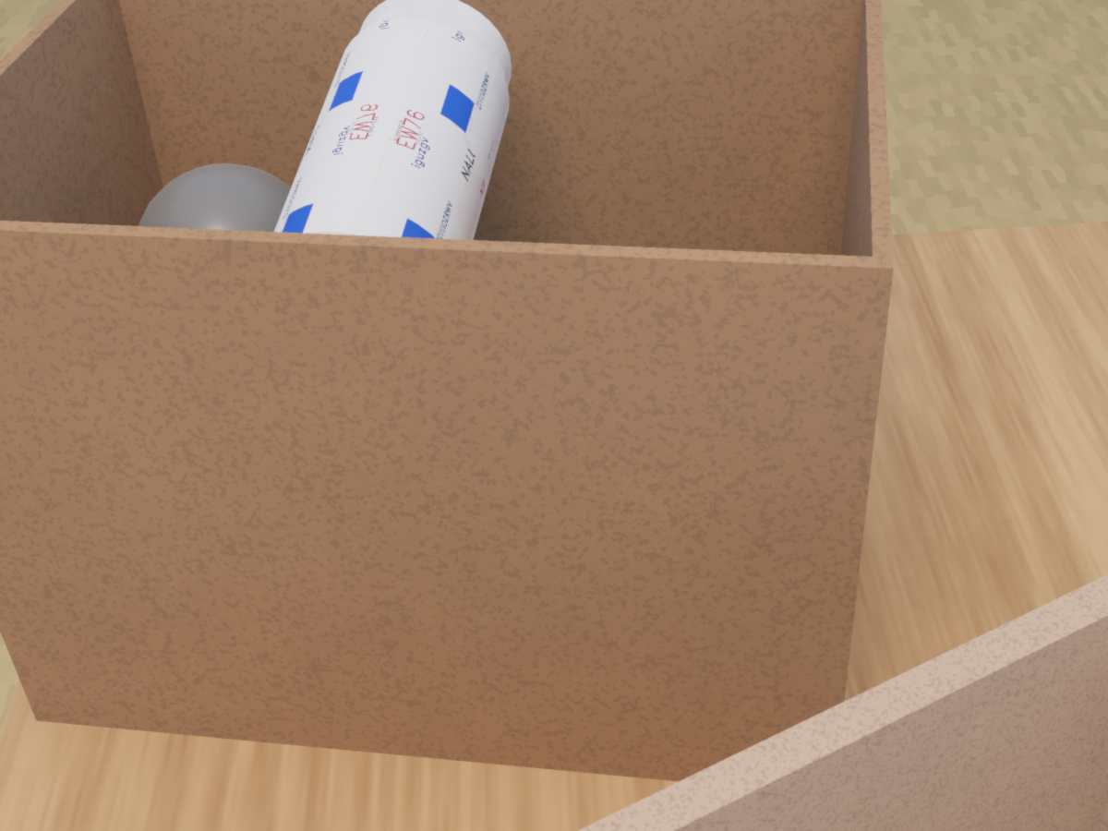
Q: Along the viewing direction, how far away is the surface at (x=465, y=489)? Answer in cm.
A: approximately 45.6 cm
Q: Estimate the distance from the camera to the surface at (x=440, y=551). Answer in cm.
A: approximately 47.4 cm
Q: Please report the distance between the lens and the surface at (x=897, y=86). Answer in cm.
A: approximately 279.2 cm
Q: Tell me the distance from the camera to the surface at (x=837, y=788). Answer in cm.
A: approximately 33.5 cm
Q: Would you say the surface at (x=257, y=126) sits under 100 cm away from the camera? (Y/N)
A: Y
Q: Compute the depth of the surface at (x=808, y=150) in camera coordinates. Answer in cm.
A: approximately 58.1 cm
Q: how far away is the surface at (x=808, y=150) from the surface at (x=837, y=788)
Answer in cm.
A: approximately 31.2 cm
